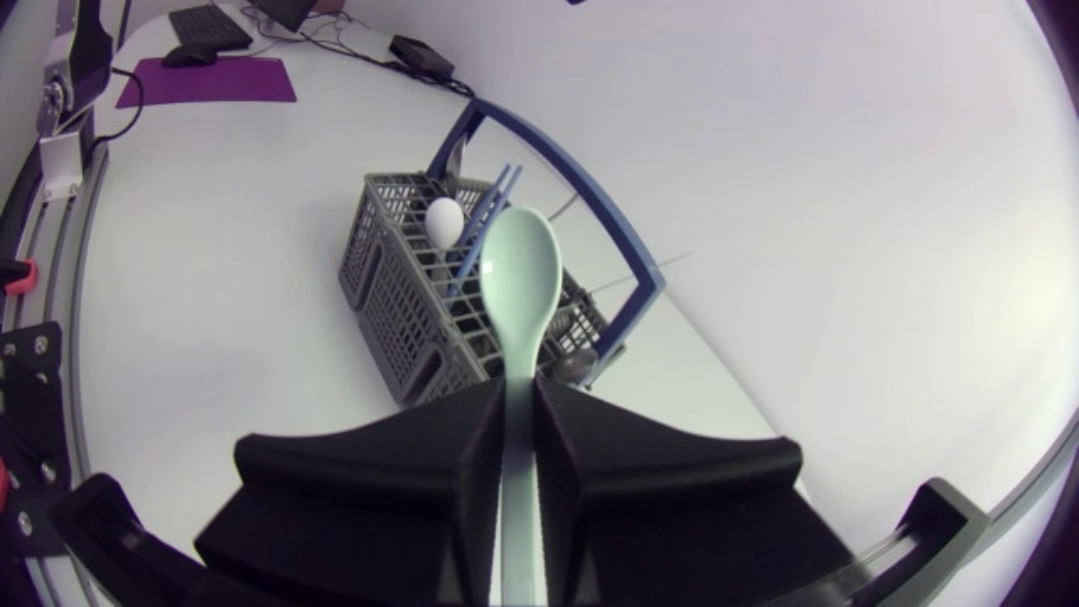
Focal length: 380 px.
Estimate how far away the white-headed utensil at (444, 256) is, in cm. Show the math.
Real span ≈ 6.3 cm
Edges: (444, 198), (444, 290)
Apparent span = 290 − 198 = 92 px
Distance = focal length × real span ÷ apparent span = 380 × 6.3 ÷ 92 = 26.0 cm
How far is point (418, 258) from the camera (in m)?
0.26
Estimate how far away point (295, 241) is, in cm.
34.8
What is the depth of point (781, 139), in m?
0.56
